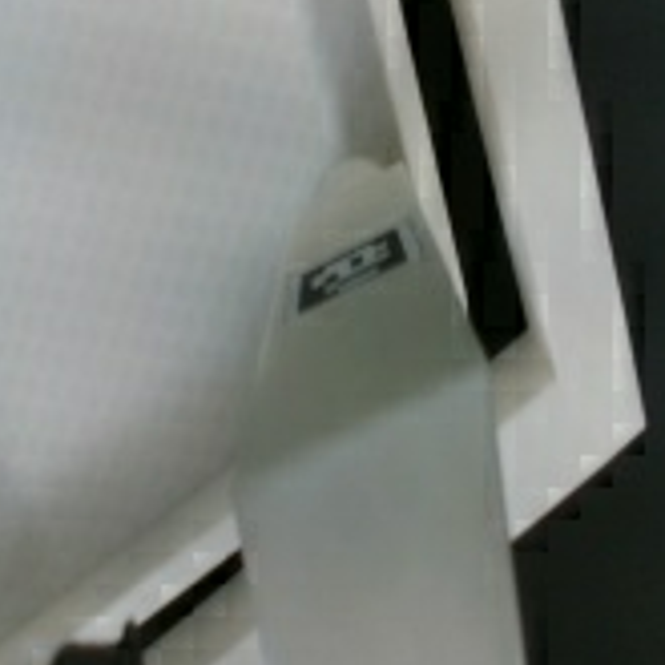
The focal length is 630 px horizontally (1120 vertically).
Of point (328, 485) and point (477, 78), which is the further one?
point (477, 78)

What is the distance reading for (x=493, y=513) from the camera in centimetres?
7.2

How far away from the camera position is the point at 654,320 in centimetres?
20.0

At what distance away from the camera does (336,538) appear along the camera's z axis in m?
0.07

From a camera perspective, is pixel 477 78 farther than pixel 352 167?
No

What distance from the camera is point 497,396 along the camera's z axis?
0.19m

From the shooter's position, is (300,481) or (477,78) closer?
(300,481)

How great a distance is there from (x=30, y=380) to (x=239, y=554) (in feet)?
0.24

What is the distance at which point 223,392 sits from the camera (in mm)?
204

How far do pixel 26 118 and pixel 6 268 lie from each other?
0.088 ft

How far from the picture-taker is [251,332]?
20.0cm

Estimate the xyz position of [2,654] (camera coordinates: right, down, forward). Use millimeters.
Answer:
(-108, 60, 214)

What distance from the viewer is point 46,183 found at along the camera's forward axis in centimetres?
19.4

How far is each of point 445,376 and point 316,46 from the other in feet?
0.42

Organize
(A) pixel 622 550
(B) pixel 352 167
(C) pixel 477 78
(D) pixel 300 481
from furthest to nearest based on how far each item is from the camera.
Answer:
(A) pixel 622 550
(B) pixel 352 167
(C) pixel 477 78
(D) pixel 300 481

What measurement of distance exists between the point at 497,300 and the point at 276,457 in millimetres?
138

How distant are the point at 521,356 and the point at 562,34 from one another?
0.06 metres

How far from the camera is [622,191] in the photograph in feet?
0.64

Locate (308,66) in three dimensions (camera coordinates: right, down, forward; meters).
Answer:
(-0.007, -0.044, 0.188)

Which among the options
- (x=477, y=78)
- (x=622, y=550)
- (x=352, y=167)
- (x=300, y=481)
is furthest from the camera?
(x=622, y=550)

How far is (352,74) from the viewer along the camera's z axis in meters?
0.19

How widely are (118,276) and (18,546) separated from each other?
2.46 inches

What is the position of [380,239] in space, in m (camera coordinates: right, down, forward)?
(0.010, -0.010, 0.125)
